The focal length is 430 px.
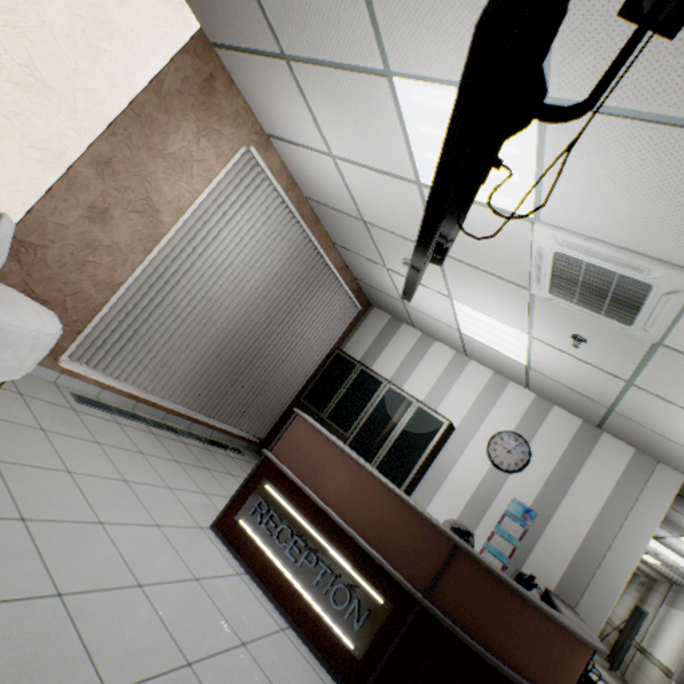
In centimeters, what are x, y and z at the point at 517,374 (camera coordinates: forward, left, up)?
(609, -247, -44)

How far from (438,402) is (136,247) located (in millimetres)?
4821

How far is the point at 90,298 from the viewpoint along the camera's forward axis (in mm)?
3961

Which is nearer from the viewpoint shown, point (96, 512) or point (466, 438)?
point (96, 512)

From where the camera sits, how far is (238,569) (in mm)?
3334

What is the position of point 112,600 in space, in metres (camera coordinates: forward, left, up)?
(2.18, 1.14, -1.28)

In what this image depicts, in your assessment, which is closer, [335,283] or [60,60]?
[60,60]

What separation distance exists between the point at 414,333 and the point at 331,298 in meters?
1.67

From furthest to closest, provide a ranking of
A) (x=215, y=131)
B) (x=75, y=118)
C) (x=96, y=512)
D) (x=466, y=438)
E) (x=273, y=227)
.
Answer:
(x=466, y=438)
(x=273, y=227)
(x=215, y=131)
(x=75, y=118)
(x=96, y=512)

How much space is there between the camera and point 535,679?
2.83 m

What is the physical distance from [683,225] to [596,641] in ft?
9.41

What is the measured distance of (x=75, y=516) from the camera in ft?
8.37

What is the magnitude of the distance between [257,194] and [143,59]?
5.29ft

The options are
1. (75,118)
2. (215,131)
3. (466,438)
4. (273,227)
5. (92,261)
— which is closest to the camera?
(75,118)

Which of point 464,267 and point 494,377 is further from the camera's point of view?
point 494,377

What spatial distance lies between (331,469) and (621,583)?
421cm

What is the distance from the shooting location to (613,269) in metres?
2.84

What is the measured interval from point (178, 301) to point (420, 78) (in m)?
3.22

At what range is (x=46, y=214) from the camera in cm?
334

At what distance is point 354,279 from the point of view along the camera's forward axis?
7.12m

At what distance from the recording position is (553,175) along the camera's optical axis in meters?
2.53

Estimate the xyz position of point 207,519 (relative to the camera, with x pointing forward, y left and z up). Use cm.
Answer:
(375, 116, -151)

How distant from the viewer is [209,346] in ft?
17.0
